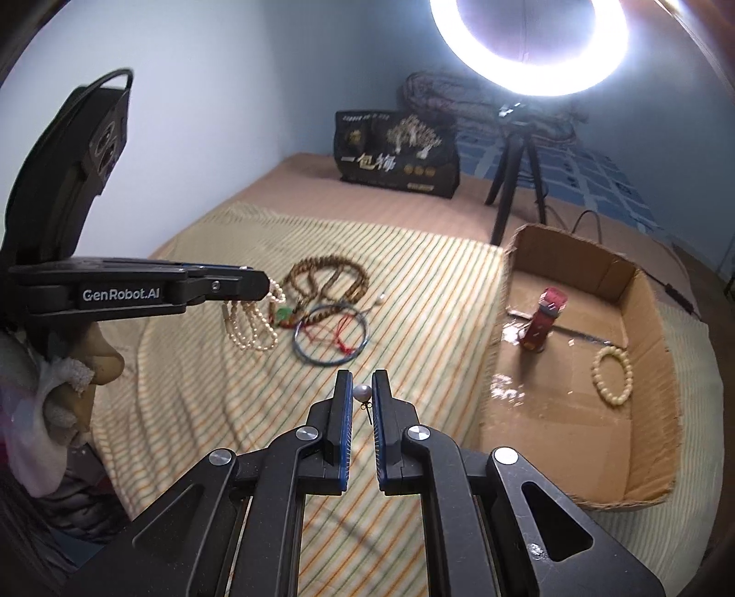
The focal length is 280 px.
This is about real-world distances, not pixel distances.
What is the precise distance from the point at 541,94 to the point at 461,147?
1.821 feet

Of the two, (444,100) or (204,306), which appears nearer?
(204,306)

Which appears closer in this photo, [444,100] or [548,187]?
[548,187]

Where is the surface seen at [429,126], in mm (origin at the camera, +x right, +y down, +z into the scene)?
(111, -293, 386)

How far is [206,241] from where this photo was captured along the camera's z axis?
0.421 meters

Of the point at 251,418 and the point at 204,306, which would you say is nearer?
the point at 251,418

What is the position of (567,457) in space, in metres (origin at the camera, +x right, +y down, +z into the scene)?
(0.156, 0.115, 0.149)

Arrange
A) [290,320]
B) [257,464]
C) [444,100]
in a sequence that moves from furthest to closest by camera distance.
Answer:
[444,100], [290,320], [257,464]

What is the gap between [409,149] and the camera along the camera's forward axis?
428mm

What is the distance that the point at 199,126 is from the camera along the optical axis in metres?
0.420

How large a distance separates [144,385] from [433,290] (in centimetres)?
34.1

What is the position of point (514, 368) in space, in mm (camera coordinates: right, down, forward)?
(130, 54, 213)

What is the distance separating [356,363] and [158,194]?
503mm

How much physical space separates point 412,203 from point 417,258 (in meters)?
0.160

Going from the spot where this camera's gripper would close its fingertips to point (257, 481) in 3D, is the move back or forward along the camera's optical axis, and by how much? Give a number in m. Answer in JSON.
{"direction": "back", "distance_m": 0.068}

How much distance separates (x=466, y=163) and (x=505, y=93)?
0.527 metres

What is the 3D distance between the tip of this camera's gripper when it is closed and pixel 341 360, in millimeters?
115

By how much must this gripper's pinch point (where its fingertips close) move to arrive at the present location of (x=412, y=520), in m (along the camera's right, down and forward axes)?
(0.032, 0.107, 0.018)

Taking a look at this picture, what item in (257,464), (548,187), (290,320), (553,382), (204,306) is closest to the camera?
(257,464)

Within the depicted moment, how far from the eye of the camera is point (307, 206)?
1.539ft

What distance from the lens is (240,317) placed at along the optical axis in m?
0.293

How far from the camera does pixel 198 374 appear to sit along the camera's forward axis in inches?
9.74

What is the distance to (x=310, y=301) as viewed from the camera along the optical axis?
0.985 feet

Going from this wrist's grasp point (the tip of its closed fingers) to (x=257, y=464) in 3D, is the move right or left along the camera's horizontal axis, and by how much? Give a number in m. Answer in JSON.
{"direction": "left", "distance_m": 0.030}

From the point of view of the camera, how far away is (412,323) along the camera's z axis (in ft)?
0.869

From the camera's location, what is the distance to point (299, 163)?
632 millimetres
